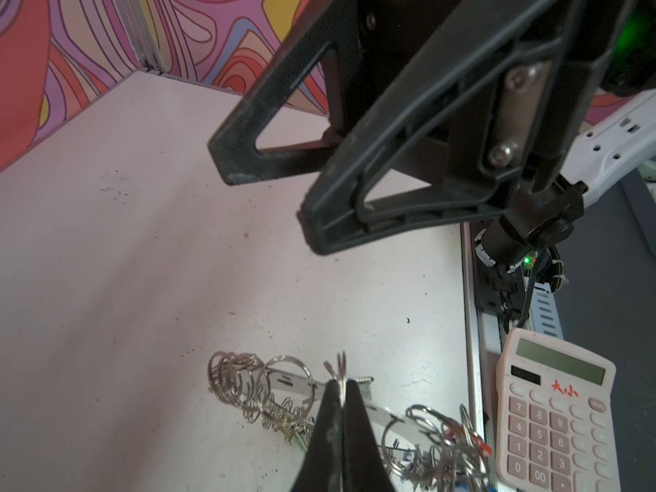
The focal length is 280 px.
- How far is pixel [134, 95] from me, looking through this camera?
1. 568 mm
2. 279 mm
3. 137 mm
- 1
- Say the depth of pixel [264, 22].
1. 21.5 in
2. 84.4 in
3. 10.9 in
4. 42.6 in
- 1
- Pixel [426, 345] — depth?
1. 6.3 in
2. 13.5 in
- 2
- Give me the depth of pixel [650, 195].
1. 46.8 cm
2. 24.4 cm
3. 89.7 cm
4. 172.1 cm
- 1
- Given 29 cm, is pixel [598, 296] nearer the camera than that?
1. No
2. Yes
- 1
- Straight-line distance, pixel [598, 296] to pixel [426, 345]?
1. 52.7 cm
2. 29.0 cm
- 2
